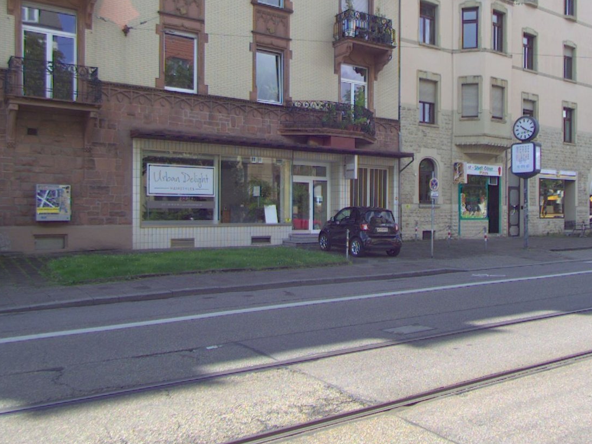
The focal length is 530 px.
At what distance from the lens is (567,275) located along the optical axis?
12233mm

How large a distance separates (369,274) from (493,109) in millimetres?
15563

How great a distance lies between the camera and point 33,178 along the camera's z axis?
15475mm

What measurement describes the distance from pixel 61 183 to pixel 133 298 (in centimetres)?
768

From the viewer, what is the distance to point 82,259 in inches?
490

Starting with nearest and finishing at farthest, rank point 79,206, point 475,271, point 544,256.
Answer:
point 475,271
point 79,206
point 544,256

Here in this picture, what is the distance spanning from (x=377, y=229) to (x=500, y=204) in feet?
42.0

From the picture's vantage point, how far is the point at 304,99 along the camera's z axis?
2045cm

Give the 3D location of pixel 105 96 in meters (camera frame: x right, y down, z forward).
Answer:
(-5.88, -3.74, 16.45)

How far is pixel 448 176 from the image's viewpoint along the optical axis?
24.9 metres

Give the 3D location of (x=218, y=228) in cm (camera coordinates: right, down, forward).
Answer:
(-269, 21, 1860)

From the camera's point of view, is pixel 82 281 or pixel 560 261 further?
pixel 560 261

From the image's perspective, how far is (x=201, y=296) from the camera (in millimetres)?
9321

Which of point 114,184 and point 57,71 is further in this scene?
point 57,71

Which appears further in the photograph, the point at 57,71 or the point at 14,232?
the point at 57,71

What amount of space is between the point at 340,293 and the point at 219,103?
1085 centimetres

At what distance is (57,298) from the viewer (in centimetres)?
901

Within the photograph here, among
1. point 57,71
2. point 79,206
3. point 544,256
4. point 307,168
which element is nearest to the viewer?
point 79,206

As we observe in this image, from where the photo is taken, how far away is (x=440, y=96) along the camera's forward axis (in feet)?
80.6

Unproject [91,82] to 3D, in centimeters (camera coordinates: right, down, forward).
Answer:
(-622, -409, 1617)

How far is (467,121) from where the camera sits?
81.1ft

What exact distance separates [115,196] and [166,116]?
3.05 meters

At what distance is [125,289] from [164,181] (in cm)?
830
